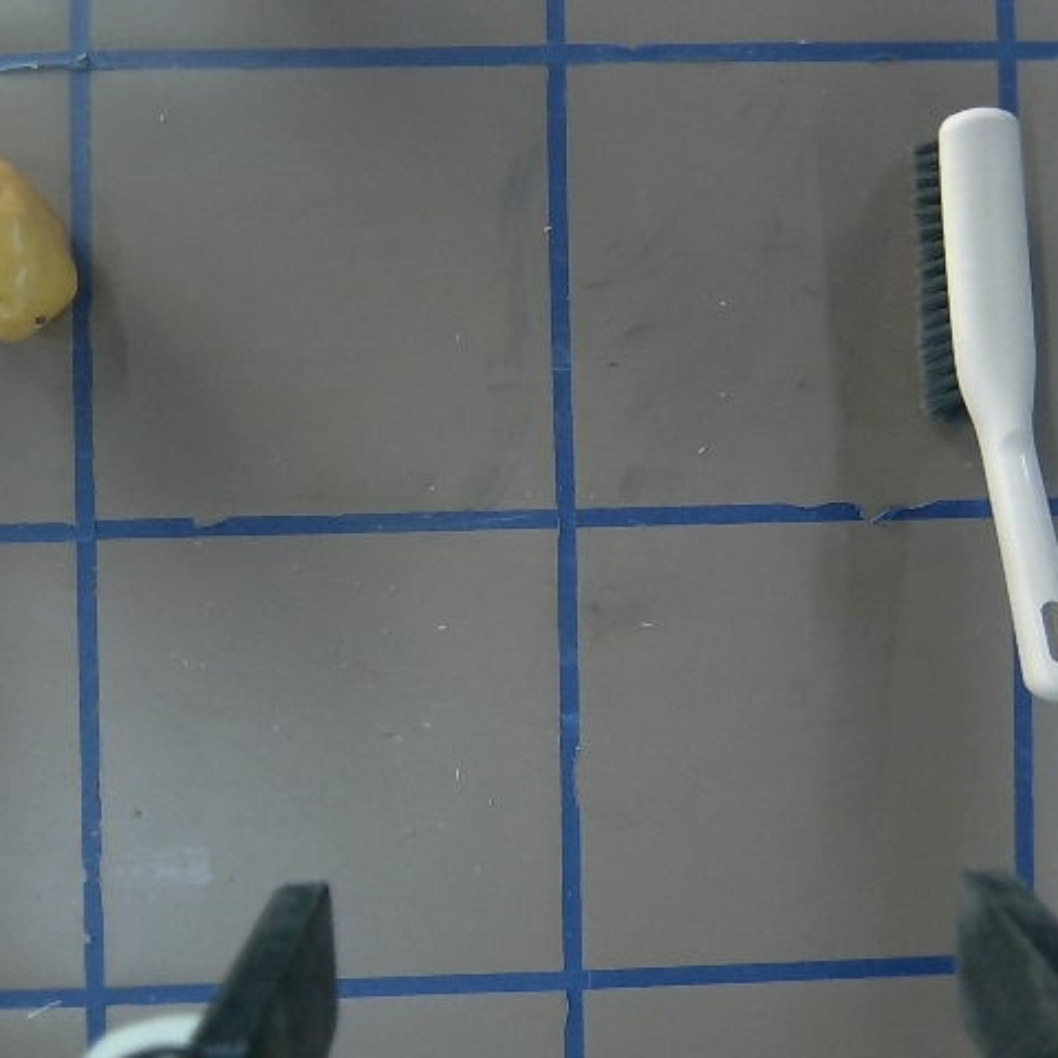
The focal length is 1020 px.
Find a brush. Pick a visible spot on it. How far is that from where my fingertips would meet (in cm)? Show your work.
Where the fingertips would meet: pixel (638, 900), depth ≈ 16.0 cm
Brush: pixel (999, 375), depth ≈ 47.1 cm
Ahead = object depth - fingertip depth = 47.1 - 16.0 = 31.1 cm
Right of the fingertips ≈ 19.0 cm
Down from the fingertips ≈ -13.0 cm
Straight-line distance = sqrt(ahead^2 + right^2 + down^2) = sqrt(31.1^2 + 19.0^2 + (-13.0)^2) = 38.7 cm
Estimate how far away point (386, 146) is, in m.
0.52
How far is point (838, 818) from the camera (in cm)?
53.1
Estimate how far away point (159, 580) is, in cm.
51.9
